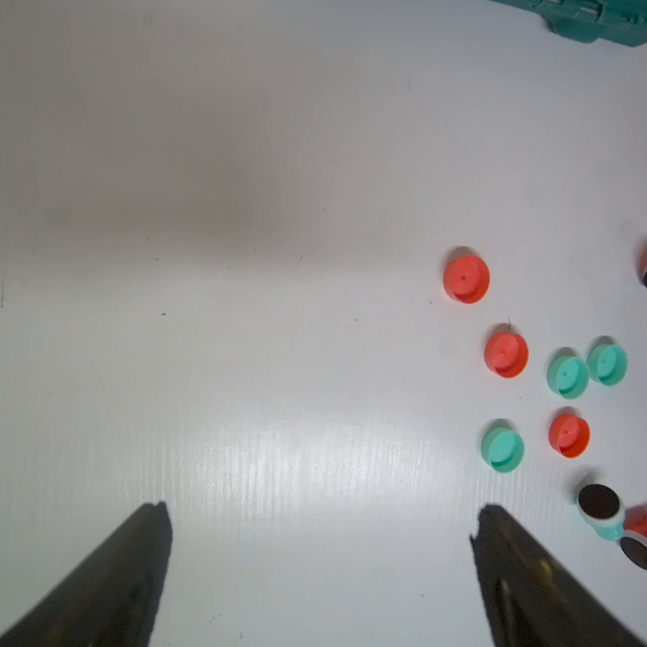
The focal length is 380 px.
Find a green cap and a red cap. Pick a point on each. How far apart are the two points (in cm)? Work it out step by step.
Green cap: pixel (606, 362), depth ≈ 25.8 cm
Red cap: pixel (468, 271), depth ≈ 22.5 cm
Offset in the image plane ≈ 12.1 cm
Depth offset = 25.8 - 22.5 = 3.3 cm
Straight-line distance = √(offset in the image plane² + depth offset²) = √(12.1² + 3.3²) = 12.5 cm
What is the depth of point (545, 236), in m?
0.237
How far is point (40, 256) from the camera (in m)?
0.175
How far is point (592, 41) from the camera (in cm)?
22.0
